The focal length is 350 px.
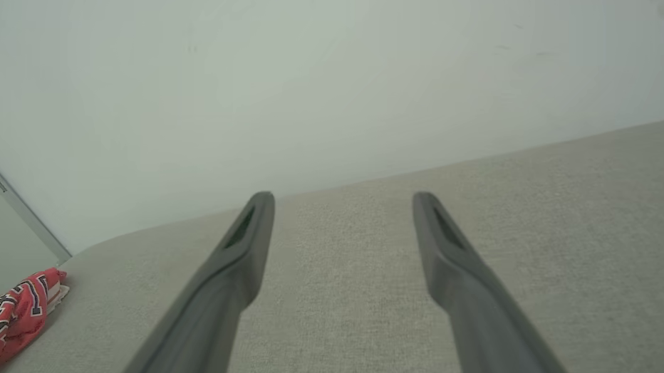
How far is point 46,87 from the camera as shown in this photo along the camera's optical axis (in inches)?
28.58

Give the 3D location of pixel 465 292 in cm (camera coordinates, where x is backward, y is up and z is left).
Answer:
(-7.3, -2.3, -2.8)

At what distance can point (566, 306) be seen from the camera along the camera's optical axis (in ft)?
0.752

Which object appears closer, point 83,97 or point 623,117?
point 623,117

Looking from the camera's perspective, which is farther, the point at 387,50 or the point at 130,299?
the point at 387,50

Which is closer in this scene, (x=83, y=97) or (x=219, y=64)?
(x=219, y=64)

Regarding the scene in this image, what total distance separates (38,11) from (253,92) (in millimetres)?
449

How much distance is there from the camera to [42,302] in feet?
1.477

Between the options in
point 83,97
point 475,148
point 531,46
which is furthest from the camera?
point 83,97

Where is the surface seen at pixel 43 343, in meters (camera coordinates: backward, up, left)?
(-0.415, -0.191, 0.349)

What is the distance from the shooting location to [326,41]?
1.846ft

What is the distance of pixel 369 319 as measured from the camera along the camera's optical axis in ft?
0.906

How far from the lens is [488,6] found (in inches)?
19.35

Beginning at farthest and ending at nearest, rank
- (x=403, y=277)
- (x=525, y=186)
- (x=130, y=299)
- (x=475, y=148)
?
(x=475, y=148) → (x=130, y=299) → (x=525, y=186) → (x=403, y=277)

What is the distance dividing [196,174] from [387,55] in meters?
0.468

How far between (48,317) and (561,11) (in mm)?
832

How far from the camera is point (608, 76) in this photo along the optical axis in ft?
1.643

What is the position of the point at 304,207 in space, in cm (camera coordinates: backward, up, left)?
(-48.4, -2.9, 3.8)

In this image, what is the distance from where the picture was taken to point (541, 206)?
318mm

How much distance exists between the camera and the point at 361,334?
26.7cm

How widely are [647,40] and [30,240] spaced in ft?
4.599

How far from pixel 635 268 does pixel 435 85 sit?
1.309ft

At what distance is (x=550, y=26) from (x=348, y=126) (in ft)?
1.124
